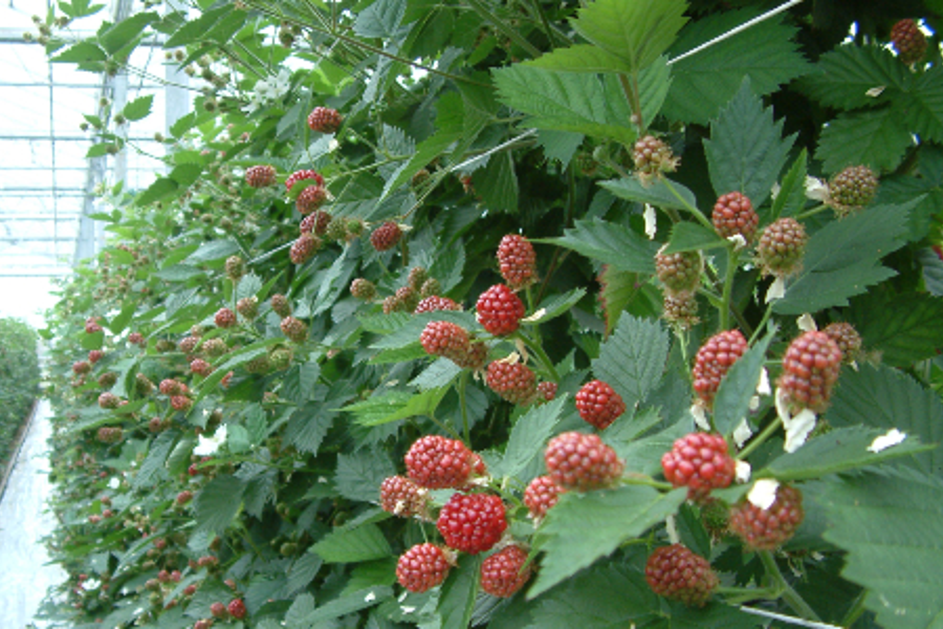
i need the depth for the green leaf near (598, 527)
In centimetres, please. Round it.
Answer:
The depth is 28 cm.
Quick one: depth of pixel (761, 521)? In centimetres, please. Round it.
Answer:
About 29 cm.
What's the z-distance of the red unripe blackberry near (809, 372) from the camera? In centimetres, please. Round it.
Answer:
About 30 cm from the camera.
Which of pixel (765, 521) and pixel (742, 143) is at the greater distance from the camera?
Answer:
My answer is pixel (742, 143).
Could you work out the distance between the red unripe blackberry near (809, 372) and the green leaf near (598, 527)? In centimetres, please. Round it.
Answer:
Somewhere around 9 cm.
